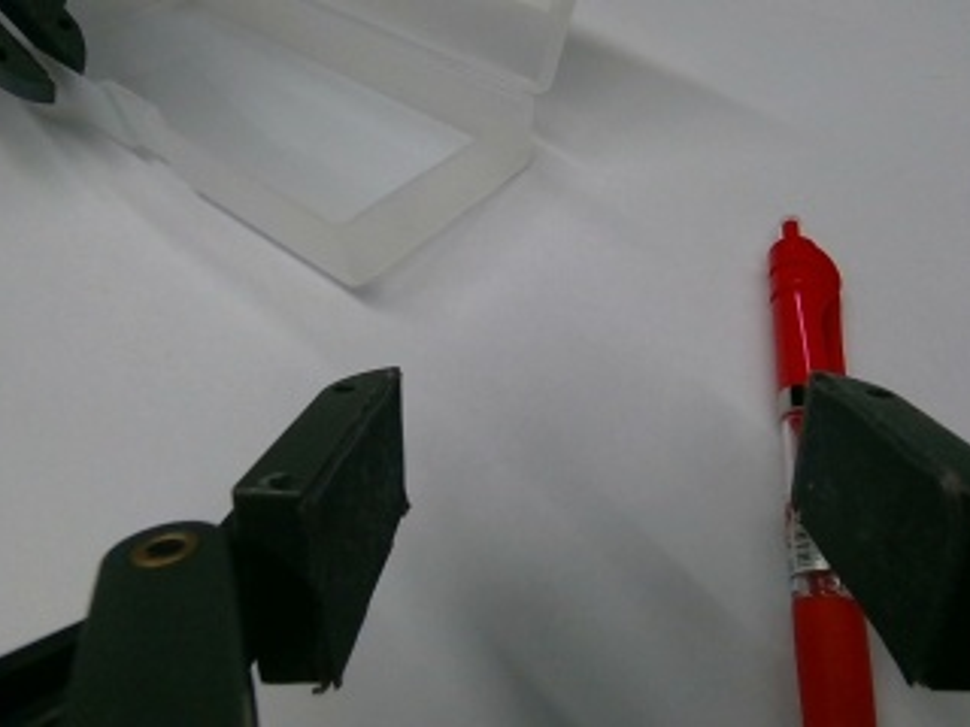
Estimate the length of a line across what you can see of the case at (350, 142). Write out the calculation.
Actual size: about 12.6 cm
Endpoints: (119, 142), (531, 142)
Size in pixels = 531 - 119 = 412 px
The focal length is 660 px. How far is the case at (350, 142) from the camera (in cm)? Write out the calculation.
Depth = focal length * actual size / size in pixels = 660 * 12.6 / 412 = 20.2 cm
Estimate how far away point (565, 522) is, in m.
0.130
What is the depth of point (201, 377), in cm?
15.1
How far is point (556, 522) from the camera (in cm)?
13.0
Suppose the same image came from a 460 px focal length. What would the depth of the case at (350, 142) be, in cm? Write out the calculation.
Depth = focal length * actual size / size in pixels = 460 * 12.6 / 412 = 14.1 cm
